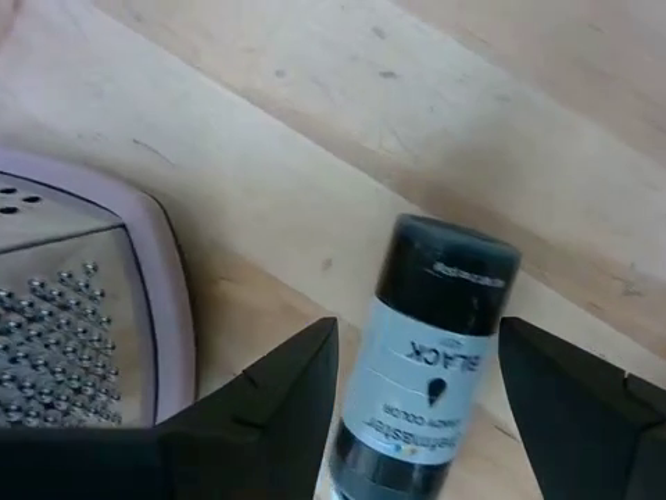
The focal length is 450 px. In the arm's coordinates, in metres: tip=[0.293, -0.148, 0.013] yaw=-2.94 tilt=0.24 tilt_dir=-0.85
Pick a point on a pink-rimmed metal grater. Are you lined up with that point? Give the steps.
Pink-rimmed metal grater: at (52, 327)
Going straight down, the gripper lands at: (422, 332)
Offset right in the picture ≈ -0.086 m
Offset up in the picture ≈ 0.002 m
Picture right, in the arm's axes = (cos(yaw), sin(yaw)) = (cos(-2.94), sin(-2.94)) = (-0.980, -0.200)
Picture up, in the arm's axes = (-sin(yaw), cos(yaw)) = (0.200, -0.980)
Move = offset right × picture right + offset up × picture up = -0.086 × (-0.980, -0.200) + 0.002 × (0.200, -0.980) = (0.085, 0.015) m
New position = tip + move = (0.293, -0.148) + (0.085, 0.015) = (0.378, -0.133) m
Length of the move = √(0.085² + 0.015²) = 0.086 m
Lined up (within 0.02 m)? 0.086 ≥ 0.02, so no
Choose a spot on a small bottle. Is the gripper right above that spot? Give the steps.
Small bottle: at (422, 375)
Going straight down, the gripper lands at: (422, 332)
Offset right in the picture ≈ 0.000 m
Offset up in the picture ≈ -0.010 m
Picture right, in the arm's axes = (cos(yaw), sin(yaw)) = (cos(-2.94), sin(-2.94)) = (-0.980, -0.200)
Picture up, in the arm's axes = (-sin(yaw), cos(yaw)) = (0.200, -0.980)
Move = offset right × picture right + offset up × picture up = 0.000 × (-0.980, -0.200) + (-0.010) × (0.200, -0.980) = (-0.002, 0.010) m
New position = tip + move = (0.293, -0.148) + (-0.002, 0.010) = (0.291, -0.138) m
Length of the move = √((-0.002)² + 0.010²) = 0.010 m
Lined up (within 0.02 m)? 0.010 < 0.02, so yes
